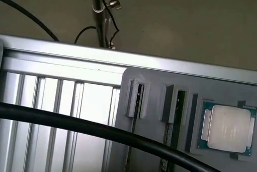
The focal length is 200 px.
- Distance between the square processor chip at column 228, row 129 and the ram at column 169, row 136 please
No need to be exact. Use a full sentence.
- The estimated distance from the ram at column 169, row 136 to the square processor chip at column 228, row 129 is 6 cm.
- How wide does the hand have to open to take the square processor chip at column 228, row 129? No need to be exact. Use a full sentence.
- Measured across, the square processor chip at column 228, row 129 comes to 5 cm.
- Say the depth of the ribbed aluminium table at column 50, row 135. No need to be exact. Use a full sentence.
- The distance between the lens and the ribbed aluminium table at column 50, row 135 is 21 cm.
